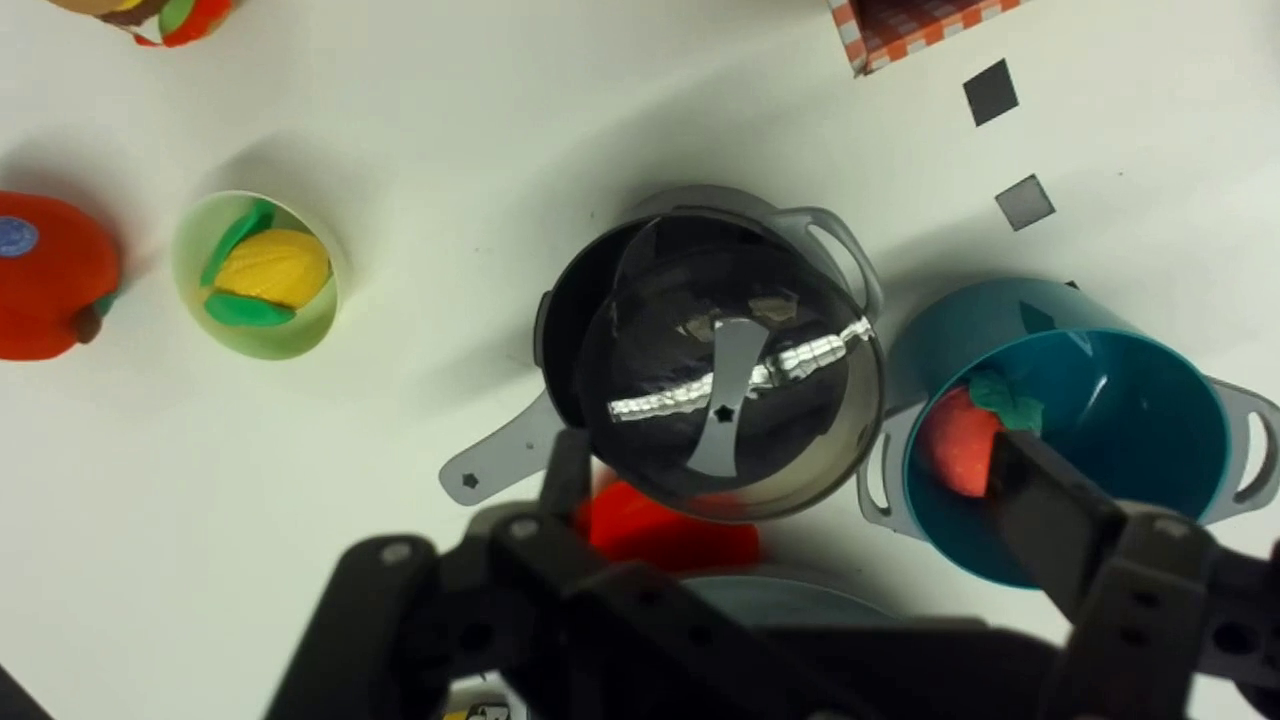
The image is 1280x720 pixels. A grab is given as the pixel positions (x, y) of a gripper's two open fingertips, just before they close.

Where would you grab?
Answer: [[214, 183], [318, 355]]

